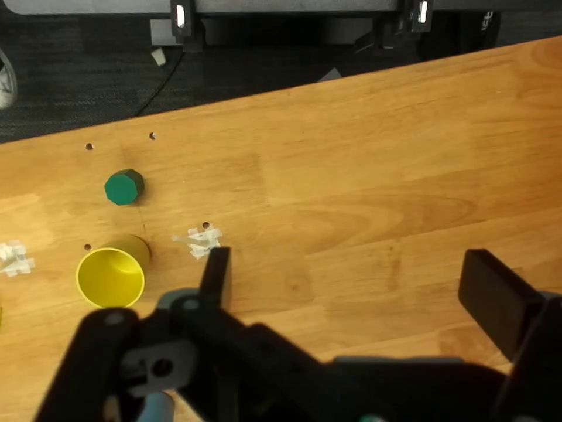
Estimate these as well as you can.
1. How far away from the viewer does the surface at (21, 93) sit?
1170 mm.
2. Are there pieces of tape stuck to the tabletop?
Yes, there are.
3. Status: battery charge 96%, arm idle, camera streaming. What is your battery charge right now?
It's at 96%.
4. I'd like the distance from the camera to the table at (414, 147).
555 mm.
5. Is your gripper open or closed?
My gripper is open, with its two fingers spread wide apart.
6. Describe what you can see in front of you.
I'm looking down at a light wooden table with a yellow cup and a small green faceted block on its left side. There are bits of whitish tape and a few small holes in the wood, and most of the right side is bare. My dark gripper fingers show at the bottom, and a dark floor is visible beyond the table's edge.
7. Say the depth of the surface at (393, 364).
96 mm.
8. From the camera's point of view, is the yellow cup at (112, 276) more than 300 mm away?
Yes.
